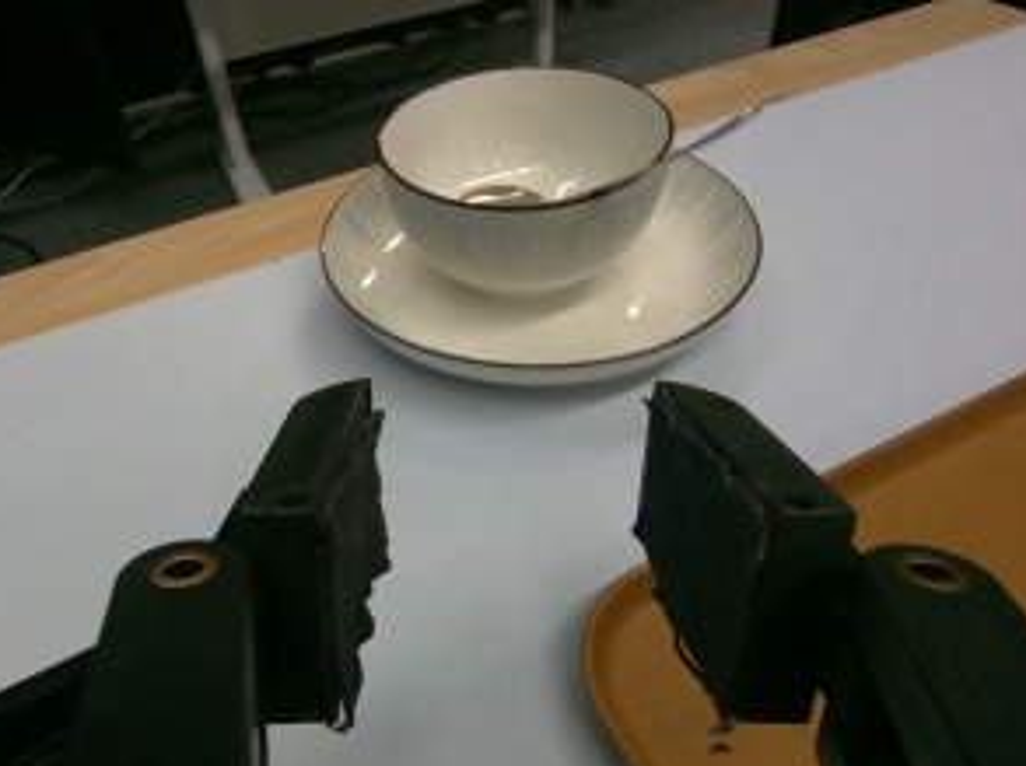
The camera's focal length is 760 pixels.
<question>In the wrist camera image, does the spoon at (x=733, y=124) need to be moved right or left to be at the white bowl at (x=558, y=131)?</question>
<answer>Left</answer>
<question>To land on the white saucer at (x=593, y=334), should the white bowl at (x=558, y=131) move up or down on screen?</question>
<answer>Down</answer>
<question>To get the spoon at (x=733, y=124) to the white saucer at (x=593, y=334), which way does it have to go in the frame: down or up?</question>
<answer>Down</answer>
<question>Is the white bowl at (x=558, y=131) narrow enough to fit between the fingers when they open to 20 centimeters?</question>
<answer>Yes</answer>
